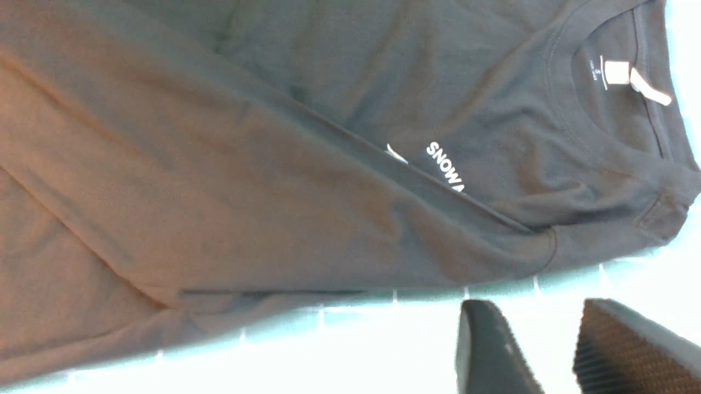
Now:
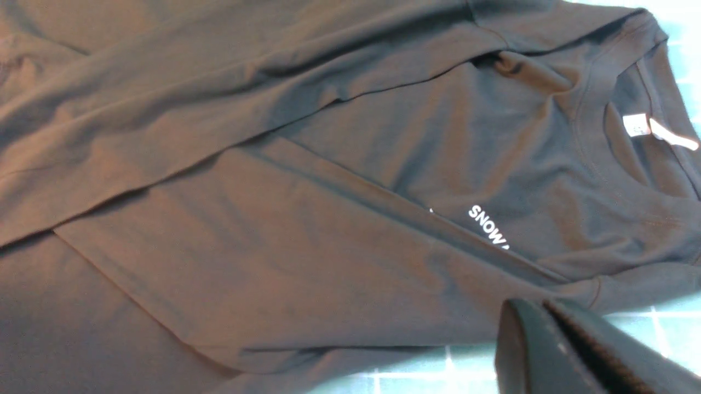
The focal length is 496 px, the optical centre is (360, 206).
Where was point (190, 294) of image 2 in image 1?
[127, 222]
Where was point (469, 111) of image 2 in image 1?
[436, 42]
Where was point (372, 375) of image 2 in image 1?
[317, 309]
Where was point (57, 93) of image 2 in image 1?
out of view
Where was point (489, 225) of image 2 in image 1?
[446, 164]
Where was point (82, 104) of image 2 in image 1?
out of view
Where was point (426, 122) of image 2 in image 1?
[390, 51]
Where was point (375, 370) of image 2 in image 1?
[321, 304]
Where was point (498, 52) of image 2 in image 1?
out of view
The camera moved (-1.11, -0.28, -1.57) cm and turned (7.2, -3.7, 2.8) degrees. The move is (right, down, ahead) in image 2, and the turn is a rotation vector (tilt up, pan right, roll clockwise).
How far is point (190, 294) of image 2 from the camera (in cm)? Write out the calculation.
Same point in image 1: (127, 222)
Lens distortion: small
Corrected for the turn = (127, 222) rotated by (-7.2, 3.7, -2.8) degrees = (165, 294)
Shift in x = 165 - 190 = -25 px
Pixels from centre = 165 - 360 = -195 px
Depth = (focal length × move right - pixels from centre × move ahead) / shift = (496 × (-1.11) - (-195) × (-1.57)) / (-25) = (-550.56 - 306.15) / (-25) = -856.71 / (-25) = 34.3 cm
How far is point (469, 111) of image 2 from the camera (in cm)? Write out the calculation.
Same point in image 1: (436, 42)
Lens distortion: small
Corrected for the turn = (436, 42) rotated by (-7.2, 3.7, -2.8) degrees = (460, 103)
Shift in x = 460 - 469 = -9 px, too small to triangulate
Estimated depth ≈ 40.1 cm
